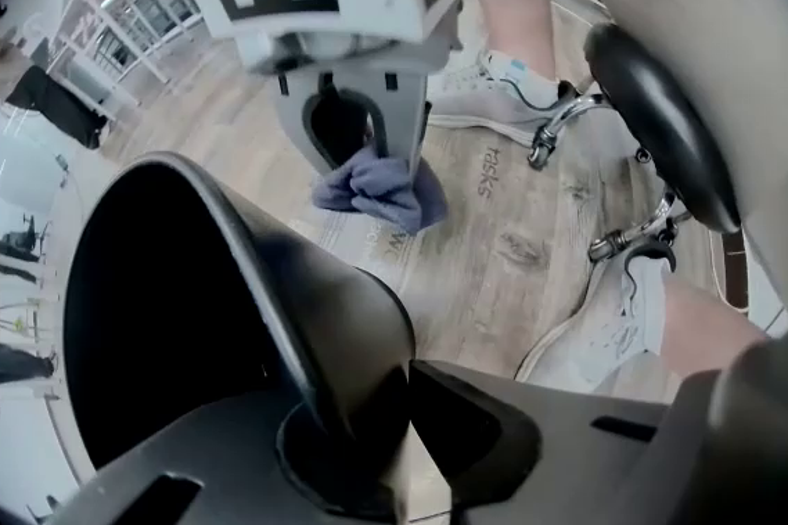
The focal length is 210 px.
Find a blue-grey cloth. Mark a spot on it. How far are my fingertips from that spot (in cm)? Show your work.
Where the fingertips would meet: pixel (416, 353), depth ≈ 11.0 cm
Blue-grey cloth: pixel (374, 186), depth ≈ 11.8 cm
Forward = object depth - fingertip depth = 11.8 - 11.0 = 0.8 cm
Right of the fingertips ≈ -2.4 cm
Down from the fingertips ≈ -9.5 cm
Distance = √(forward² + right² + down²) = √(0.8² + (-2.4)² + (-9.5)²) = 9.8 cm
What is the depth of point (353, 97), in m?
0.098
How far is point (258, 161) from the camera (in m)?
0.343
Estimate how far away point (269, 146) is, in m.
0.350
